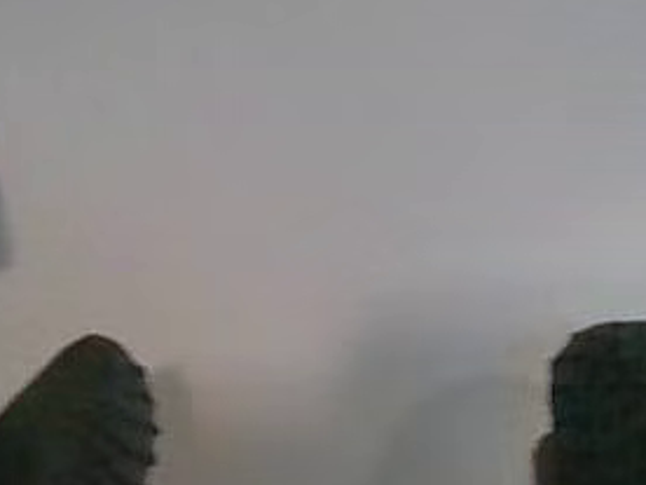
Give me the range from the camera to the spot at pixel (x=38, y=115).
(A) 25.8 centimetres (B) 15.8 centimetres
(B)

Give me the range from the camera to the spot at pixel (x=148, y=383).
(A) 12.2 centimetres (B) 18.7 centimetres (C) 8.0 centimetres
(A)

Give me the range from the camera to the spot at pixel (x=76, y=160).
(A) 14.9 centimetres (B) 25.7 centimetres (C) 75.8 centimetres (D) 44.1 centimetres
(A)

